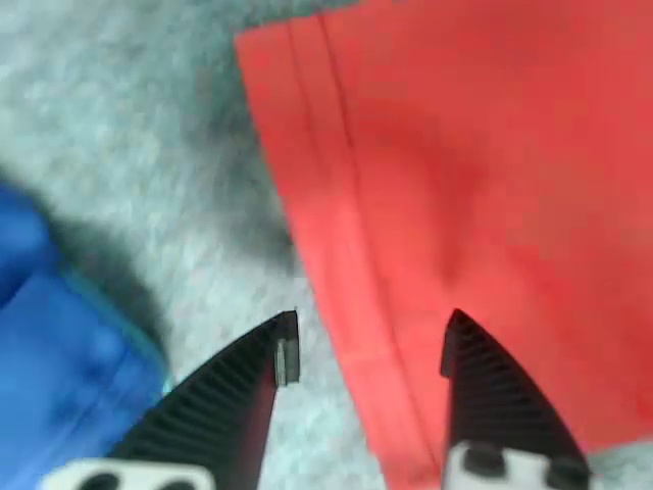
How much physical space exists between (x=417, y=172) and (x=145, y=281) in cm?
10.9

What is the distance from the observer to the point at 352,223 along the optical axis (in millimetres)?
169

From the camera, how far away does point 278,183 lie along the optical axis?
166 millimetres

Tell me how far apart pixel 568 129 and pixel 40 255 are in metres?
0.18

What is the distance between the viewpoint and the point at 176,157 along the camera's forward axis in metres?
0.16

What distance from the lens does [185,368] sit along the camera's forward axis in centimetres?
18.8

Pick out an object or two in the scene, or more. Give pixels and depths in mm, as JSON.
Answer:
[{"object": "blue shirt", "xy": [62, 368], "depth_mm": 137}, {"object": "red shirt", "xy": [480, 173], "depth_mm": 169}]

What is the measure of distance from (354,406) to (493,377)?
0.11 metres

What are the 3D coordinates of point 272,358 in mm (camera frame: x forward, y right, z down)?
(117, -12, 30)

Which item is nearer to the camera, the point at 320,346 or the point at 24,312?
the point at 24,312

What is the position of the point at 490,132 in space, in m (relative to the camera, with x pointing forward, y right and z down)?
(0.165, 0.061, -0.039)

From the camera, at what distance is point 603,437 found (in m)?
0.18

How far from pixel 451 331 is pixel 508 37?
0.10 m

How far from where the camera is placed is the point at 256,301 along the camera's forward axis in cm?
18.2

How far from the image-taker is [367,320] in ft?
0.58

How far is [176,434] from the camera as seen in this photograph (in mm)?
86
